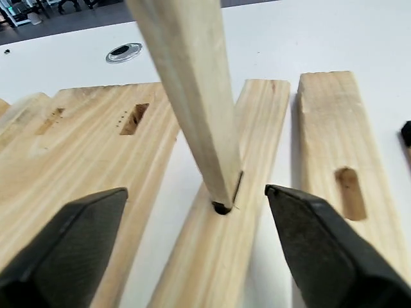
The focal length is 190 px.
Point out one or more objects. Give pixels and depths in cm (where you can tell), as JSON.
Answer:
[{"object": "leg", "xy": [205, 275], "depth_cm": 9.5}, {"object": "thin wooden crossbar", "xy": [187, 82]}]

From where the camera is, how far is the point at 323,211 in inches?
2.41

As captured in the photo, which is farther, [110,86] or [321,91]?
[110,86]

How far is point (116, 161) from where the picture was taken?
15.8 cm

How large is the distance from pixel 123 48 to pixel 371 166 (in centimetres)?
37.8

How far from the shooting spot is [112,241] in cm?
8.7

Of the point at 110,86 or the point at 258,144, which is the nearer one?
the point at 258,144

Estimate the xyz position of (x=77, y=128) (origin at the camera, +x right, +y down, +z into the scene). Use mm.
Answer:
(-126, -39, 194)

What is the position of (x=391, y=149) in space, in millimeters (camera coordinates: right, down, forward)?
(137, -14, 141)

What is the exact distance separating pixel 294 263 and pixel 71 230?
7.8 cm

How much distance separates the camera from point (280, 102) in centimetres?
16.3

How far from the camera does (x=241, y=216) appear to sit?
10.7 centimetres

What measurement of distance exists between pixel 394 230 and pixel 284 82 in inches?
5.40

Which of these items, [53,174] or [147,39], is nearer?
[147,39]

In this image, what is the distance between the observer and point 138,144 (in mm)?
165

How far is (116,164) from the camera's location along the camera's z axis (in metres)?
0.156

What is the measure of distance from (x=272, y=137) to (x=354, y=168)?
0.053 metres

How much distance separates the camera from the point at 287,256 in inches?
3.19
